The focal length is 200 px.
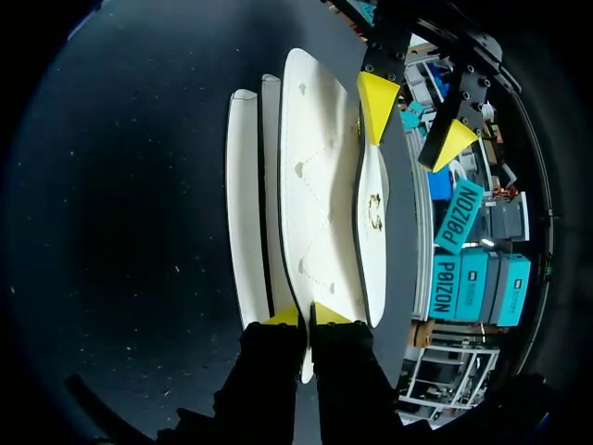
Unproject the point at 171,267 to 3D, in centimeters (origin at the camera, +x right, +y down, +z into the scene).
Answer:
(-7.5, 2.1, 8.8)

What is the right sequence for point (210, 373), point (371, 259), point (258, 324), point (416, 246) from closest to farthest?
point (258, 324) → point (210, 373) → point (371, 259) → point (416, 246)

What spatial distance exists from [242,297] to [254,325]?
50mm

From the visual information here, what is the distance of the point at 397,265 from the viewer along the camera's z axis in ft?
1.15

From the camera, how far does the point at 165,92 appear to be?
77 mm

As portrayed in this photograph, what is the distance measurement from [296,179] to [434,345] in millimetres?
2945

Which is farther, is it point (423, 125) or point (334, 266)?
point (423, 125)

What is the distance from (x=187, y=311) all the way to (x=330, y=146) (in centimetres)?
13.4

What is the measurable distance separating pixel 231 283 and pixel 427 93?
3.39 metres

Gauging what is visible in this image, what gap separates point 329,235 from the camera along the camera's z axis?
0.12 m

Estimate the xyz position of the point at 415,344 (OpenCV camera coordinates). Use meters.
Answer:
(0.582, 0.613, 0.802)

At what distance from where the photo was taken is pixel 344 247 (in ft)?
0.42

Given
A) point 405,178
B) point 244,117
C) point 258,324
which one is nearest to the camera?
point 258,324

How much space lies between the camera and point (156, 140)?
79 millimetres

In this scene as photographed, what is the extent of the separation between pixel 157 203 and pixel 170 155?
0.03 m

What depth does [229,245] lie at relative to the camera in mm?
116

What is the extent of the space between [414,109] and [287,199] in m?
2.61

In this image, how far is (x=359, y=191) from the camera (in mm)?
121

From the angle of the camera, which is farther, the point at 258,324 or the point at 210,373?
the point at 210,373

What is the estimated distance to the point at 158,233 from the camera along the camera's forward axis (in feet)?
0.28

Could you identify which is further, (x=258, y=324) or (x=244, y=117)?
(x=244, y=117)

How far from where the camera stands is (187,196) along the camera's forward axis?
0.10 meters

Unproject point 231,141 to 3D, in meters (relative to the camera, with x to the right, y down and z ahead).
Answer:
(-0.051, -0.059, 0.115)
